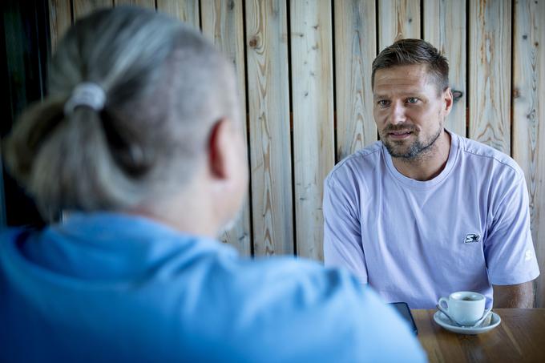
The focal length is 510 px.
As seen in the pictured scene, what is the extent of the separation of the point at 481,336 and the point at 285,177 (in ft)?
4.33

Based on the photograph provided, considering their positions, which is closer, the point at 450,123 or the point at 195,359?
the point at 195,359

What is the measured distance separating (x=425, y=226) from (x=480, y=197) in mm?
216

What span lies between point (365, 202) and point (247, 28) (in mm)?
988

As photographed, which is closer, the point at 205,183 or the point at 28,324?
the point at 28,324

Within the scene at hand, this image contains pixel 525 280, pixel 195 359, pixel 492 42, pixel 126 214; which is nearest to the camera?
pixel 195 359

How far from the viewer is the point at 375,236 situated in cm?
181

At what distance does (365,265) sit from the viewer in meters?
1.84

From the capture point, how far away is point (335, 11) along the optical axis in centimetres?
228

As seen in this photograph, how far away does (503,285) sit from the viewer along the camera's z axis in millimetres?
1725

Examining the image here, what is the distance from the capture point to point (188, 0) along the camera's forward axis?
231 cm

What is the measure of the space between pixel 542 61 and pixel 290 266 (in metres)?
2.15

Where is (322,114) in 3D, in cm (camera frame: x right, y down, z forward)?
(23, -31, 232)

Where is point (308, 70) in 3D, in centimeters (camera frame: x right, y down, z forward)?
(16, -50, 230)

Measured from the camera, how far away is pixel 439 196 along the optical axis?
1.80 metres

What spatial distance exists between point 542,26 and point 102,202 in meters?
2.28

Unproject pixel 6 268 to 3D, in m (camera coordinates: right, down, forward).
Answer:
(-0.30, 0.10, 0.57)

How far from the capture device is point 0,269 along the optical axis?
0.58 m

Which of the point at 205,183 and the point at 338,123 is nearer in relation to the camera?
the point at 205,183

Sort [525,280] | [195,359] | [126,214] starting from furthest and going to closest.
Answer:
[525,280] > [126,214] > [195,359]

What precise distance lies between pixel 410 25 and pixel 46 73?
1.58 meters

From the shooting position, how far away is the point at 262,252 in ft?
7.91

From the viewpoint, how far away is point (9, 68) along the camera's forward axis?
188cm
